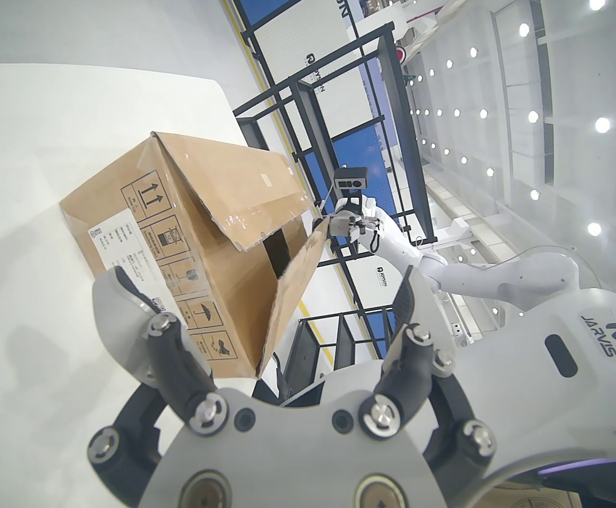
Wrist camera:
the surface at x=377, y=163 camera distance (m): 2.78
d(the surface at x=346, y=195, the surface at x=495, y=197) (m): 6.48
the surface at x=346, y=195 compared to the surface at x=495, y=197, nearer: surface at x=346, y=195
